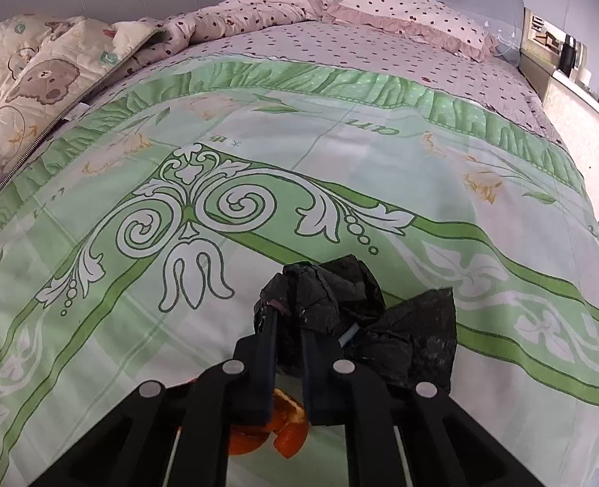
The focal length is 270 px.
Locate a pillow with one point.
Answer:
[409, 14]

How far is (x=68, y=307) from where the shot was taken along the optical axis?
0.164 metres

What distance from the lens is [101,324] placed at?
15.9 cm

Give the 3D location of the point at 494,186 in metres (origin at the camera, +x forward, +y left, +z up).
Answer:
(0.228, -0.209, 0.061)

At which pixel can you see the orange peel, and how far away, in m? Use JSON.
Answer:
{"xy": [282, 431], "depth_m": 0.101}

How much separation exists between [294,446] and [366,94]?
1.469 ft

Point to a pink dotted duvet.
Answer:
(251, 14)

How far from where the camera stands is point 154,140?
1.034 feet

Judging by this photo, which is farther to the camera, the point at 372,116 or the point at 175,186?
the point at 372,116

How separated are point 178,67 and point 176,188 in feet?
1.713

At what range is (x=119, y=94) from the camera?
1.499 feet

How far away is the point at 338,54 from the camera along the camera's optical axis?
23.24 inches

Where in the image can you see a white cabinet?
(584, 133)

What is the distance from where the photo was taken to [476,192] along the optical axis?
22.2 centimetres

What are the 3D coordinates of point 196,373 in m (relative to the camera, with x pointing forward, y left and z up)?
(0.143, 0.062, -0.080)

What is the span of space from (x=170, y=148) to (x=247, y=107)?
0.438ft

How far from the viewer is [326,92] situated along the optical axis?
15.23 inches

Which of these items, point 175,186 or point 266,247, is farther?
point 175,186

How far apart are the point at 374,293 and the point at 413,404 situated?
3.23 inches

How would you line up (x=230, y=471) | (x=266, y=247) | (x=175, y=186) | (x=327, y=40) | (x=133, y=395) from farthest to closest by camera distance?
(x=327, y=40)
(x=175, y=186)
(x=266, y=247)
(x=230, y=471)
(x=133, y=395)

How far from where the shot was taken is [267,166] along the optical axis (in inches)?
10.23

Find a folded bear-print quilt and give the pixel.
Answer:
(23, 89)

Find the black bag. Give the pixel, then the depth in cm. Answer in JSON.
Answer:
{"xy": [374, 325], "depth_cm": 13.4}
